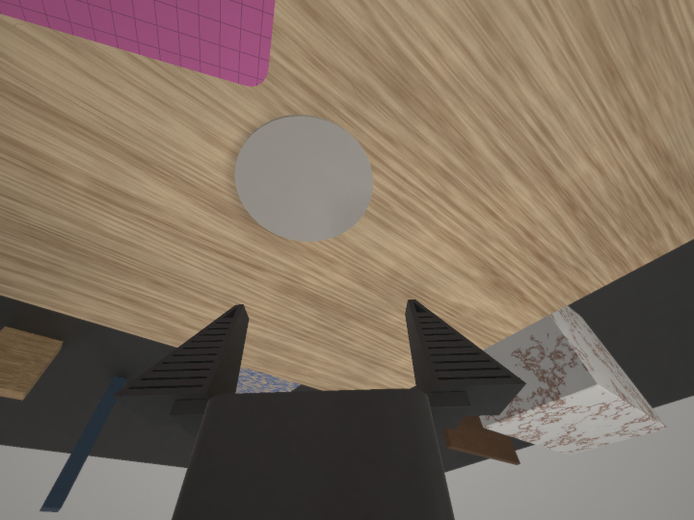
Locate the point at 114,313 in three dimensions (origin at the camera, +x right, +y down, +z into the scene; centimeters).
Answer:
(-23.4, 5.4, 30.1)

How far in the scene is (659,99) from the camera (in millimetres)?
189

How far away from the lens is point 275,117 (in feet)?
0.61

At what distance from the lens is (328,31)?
0.16 meters

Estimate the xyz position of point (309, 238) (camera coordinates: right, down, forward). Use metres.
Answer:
(-0.030, -0.018, 0.244)

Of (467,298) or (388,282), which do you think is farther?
(467,298)

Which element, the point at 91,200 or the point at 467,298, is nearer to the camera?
the point at 91,200

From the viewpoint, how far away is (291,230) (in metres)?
0.24

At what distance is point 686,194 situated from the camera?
0.781 ft

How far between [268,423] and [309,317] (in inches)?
9.28

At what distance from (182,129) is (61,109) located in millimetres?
67

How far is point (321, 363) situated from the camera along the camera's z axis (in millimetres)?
386

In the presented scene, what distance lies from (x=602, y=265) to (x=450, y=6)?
0.27m

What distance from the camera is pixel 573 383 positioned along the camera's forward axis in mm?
1089

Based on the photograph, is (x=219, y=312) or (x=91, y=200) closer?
(x=91, y=200)

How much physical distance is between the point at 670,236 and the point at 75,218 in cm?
49.5

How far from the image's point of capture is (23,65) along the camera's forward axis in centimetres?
16.1
